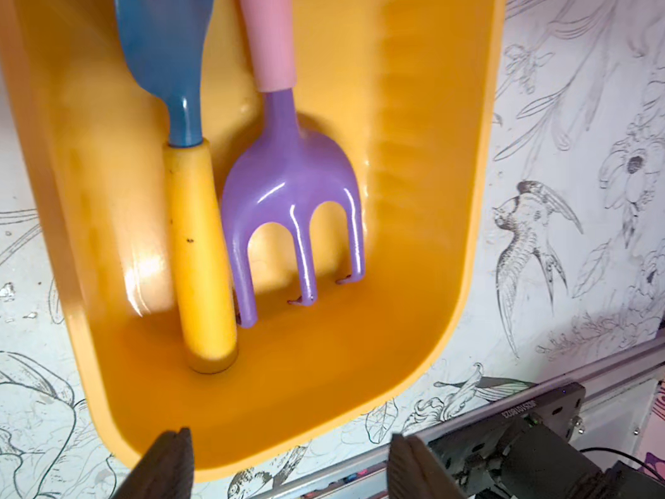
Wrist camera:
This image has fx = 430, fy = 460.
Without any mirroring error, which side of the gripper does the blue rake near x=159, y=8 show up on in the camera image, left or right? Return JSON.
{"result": "left"}
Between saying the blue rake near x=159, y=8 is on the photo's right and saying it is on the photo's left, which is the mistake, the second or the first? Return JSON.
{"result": "the first"}
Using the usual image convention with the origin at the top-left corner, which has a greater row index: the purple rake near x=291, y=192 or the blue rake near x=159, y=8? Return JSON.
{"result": "the purple rake"}
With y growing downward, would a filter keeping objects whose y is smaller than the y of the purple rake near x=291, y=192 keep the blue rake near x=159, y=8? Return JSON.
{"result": "yes"}
